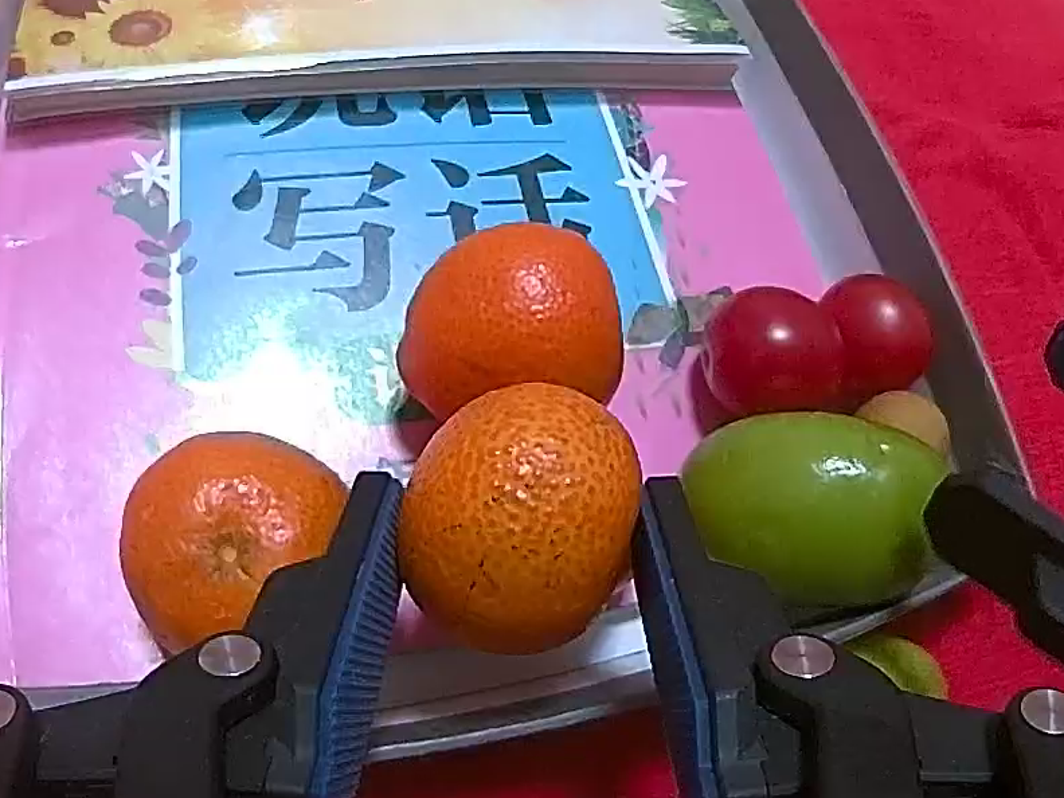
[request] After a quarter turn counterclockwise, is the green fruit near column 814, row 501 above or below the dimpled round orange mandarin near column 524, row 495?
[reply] above
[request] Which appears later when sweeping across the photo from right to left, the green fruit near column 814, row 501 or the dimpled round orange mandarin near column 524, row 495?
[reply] the dimpled round orange mandarin
